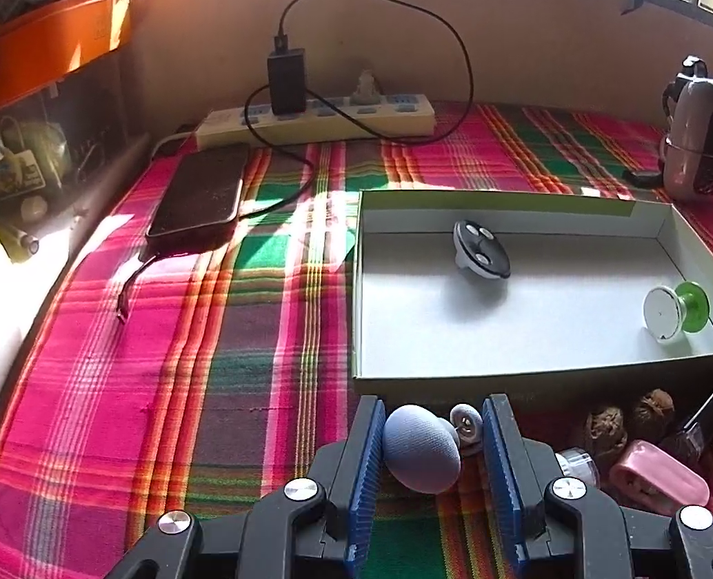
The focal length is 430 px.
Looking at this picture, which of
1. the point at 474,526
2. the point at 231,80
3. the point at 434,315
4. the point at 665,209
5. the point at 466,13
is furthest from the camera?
the point at 231,80

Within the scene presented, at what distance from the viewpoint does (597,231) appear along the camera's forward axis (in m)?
0.280

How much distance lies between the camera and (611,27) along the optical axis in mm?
420

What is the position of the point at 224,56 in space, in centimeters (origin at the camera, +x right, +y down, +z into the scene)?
(-18.0, -29.3, 46.7)

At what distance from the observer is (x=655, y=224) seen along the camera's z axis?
0.272 meters

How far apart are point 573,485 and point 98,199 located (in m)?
0.474

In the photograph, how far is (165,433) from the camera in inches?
7.58

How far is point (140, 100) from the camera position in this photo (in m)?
0.488

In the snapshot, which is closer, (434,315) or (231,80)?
(434,315)

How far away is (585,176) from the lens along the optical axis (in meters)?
0.363

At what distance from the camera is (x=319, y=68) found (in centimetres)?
48.7

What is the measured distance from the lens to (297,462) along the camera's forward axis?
0.180 m

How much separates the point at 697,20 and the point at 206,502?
2.571ft

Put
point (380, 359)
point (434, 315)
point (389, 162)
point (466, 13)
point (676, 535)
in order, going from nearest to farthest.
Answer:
point (676, 535), point (380, 359), point (434, 315), point (389, 162), point (466, 13)

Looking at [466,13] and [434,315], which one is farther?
[466,13]

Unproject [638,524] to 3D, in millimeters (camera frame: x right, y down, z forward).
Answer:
(53, 47, 60)

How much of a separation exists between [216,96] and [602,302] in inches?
20.00

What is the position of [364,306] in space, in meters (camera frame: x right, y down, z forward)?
(0.004, 0.010, 0.244)

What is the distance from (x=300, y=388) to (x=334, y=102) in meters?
0.357

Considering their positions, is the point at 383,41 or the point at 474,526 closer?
the point at 474,526

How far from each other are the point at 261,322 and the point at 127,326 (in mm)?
95

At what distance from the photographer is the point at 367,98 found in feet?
1.443

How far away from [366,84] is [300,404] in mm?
368
